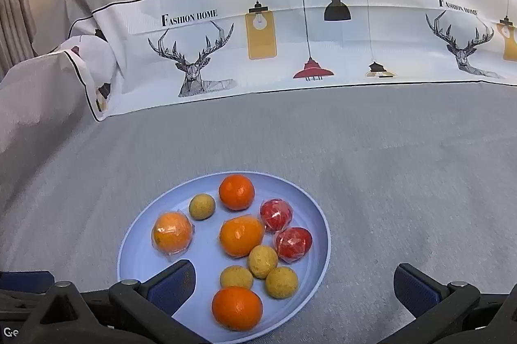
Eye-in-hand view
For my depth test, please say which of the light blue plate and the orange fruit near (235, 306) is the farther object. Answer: light blue plate
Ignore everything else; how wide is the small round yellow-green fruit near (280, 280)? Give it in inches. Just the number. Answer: 1.0
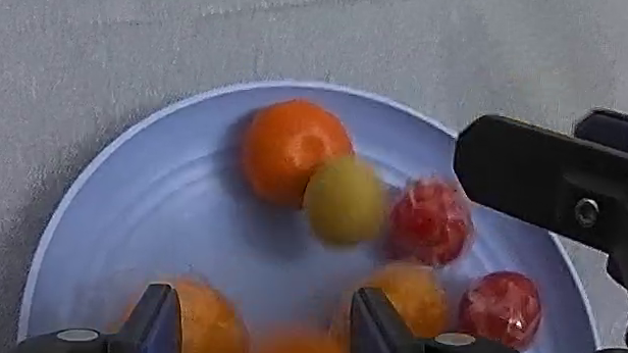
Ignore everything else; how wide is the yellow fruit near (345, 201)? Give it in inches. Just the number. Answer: 1.1
